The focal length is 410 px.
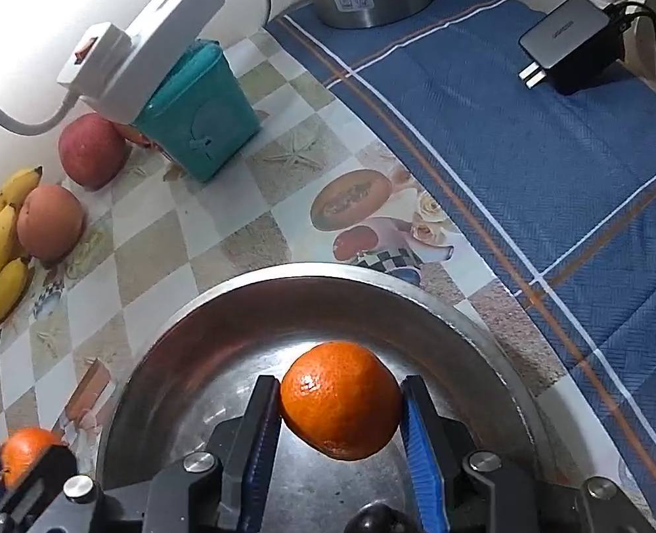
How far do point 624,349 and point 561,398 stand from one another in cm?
4.2

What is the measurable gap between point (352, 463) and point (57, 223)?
0.33 metres

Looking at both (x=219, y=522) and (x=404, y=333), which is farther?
(x=404, y=333)

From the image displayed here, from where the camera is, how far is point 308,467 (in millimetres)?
188

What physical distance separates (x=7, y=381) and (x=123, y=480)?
0.767ft

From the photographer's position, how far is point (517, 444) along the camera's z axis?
0.454 feet

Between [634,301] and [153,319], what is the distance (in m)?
0.30

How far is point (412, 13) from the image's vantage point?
33.2 cm

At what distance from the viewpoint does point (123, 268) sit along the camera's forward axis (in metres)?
0.30

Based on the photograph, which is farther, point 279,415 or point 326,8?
point 326,8

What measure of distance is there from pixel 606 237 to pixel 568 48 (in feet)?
0.43

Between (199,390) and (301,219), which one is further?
(301,219)

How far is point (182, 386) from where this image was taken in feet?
0.72

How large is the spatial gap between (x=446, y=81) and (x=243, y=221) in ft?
0.60

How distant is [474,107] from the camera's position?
10.00 inches

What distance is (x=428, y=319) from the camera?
0.561 feet

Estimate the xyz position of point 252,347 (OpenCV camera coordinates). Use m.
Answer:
(-0.043, 0.046, 0.221)

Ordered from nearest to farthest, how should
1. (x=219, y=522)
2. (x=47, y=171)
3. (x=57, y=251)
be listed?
(x=219, y=522) → (x=57, y=251) → (x=47, y=171)

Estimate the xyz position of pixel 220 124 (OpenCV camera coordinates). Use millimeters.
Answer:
(-81, -107, 283)

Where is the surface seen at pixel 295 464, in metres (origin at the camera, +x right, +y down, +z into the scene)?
(-0.017, 0.102, 0.190)

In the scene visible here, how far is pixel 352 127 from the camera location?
279 mm

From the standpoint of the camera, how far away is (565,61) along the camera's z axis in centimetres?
20.9

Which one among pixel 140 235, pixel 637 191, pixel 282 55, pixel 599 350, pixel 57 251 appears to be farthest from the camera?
pixel 282 55
